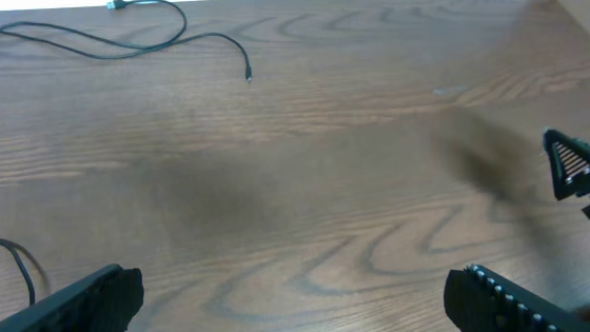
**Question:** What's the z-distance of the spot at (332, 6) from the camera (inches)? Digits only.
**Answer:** 28.9

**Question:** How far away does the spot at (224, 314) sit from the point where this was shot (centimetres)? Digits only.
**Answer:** 41.7

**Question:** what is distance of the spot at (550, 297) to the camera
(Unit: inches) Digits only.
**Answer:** 19.5

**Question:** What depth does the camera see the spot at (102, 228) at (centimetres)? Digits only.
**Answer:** 44.1

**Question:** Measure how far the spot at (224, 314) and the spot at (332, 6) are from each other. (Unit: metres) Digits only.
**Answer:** 0.634

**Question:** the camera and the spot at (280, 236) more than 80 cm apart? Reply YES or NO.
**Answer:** NO

